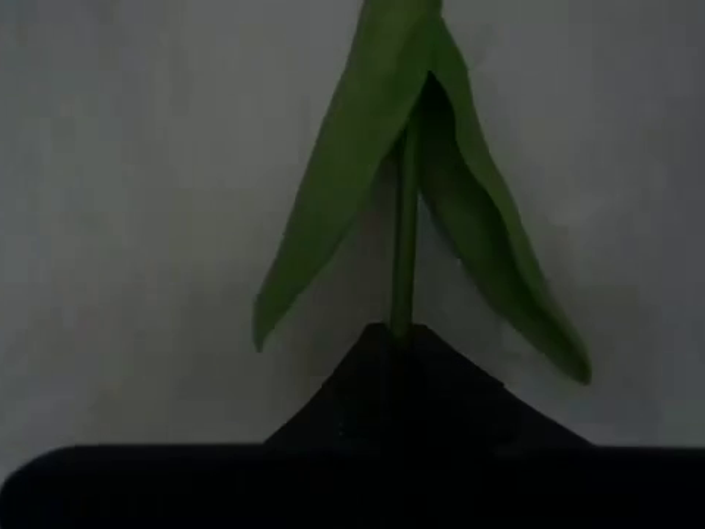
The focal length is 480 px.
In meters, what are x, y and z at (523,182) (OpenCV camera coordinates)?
(0.040, -0.019, 0.109)

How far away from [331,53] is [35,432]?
124 millimetres

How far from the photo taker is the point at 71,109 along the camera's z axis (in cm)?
11.6

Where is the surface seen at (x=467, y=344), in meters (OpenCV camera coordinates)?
(0.028, 0.019, 0.115)

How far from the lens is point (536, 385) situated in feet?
0.377

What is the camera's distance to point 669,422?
114 millimetres

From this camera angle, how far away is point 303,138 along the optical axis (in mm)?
111

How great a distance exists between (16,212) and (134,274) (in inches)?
1.32

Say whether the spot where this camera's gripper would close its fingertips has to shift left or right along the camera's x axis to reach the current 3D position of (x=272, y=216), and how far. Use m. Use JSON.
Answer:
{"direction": "left", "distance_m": 0.031}

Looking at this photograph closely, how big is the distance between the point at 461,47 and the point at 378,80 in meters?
0.023

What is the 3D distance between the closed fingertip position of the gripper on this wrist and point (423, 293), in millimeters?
15

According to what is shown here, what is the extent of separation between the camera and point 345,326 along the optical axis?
0.115 metres

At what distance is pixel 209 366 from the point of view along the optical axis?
121 mm

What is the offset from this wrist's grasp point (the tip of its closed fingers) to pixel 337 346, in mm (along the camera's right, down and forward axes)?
(-16, 0, 7)

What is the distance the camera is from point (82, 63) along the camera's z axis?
11.5 cm

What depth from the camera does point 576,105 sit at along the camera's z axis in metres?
0.107

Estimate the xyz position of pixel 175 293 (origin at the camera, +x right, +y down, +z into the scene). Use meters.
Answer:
(-0.044, 0.007, 0.119)

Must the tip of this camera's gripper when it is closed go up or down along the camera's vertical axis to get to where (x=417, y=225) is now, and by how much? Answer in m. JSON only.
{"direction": "up", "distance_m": 0.029}

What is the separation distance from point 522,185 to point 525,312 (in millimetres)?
29

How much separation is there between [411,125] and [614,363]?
0.075 m

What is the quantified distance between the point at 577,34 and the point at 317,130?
2.44 inches

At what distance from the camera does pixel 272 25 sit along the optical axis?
11.0 centimetres
